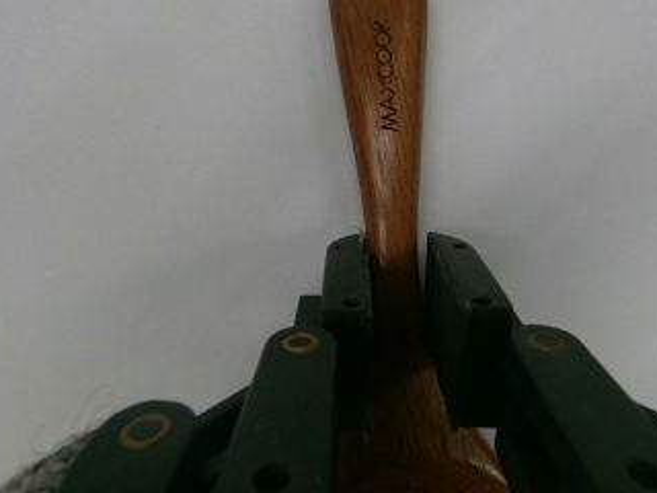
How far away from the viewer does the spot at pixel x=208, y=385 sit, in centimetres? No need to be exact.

I'd estimate 11 cm.

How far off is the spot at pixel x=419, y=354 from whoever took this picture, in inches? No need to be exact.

That's 4 in.

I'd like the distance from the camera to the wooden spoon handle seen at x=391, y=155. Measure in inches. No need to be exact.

The camera is 3 in from the wooden spoon handle seen at x=391, y=155.

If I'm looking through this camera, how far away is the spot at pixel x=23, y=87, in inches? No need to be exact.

Somewhere near 5 in.

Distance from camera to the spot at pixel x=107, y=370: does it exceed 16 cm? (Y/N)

N.

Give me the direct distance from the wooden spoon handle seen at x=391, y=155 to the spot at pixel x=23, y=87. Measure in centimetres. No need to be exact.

Estimated: 10 cm.

